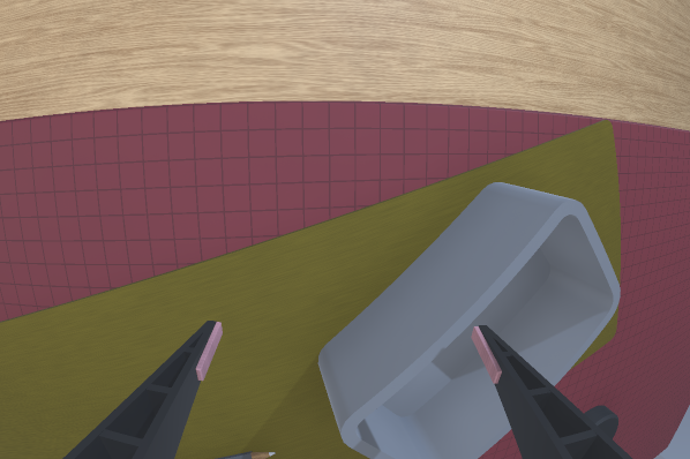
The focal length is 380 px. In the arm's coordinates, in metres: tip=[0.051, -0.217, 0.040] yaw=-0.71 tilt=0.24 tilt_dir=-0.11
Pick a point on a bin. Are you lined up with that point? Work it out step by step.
Bin: at (445, 303)
Where the gripper would land: (322, 279)
Gap right in the image ≈ 0.050 m
Gap up in the image ≈ 0.003 m
Image right, in the arm's axes = (cos(yaw), sin(yaw)) = (cos(-0.71), sin(-0.71)) = (0.758, -0.652)
Image up, in the arm's axes = (-sin(yaw), cos(yaw)) = (0.652, 0.758)
Move = gap right × image right + gap up × image up = 0.050 × (0.758, -0.652) + 0.003 × (0.652, 0.758) = (0.040, -0.030) m
Goal = tip + move = (0.051, -0.217) + (0.040, -0.030) = (0.091, -0.247) m
Length of the move = √(0.040² + (-0.030)²) = 0.050 m
Lined up (within 0.02 m)? 0.050 ≥ 0.02, so no
